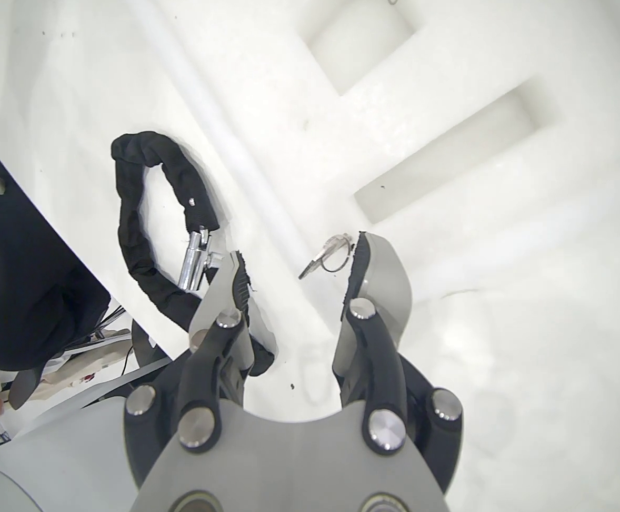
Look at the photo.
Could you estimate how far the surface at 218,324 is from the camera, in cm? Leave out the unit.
8

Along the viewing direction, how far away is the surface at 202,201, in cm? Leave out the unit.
20

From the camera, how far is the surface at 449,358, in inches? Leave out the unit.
7

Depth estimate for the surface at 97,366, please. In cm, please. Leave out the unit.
79

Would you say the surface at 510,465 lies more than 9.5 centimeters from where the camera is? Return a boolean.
true

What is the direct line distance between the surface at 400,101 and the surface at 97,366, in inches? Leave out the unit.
44

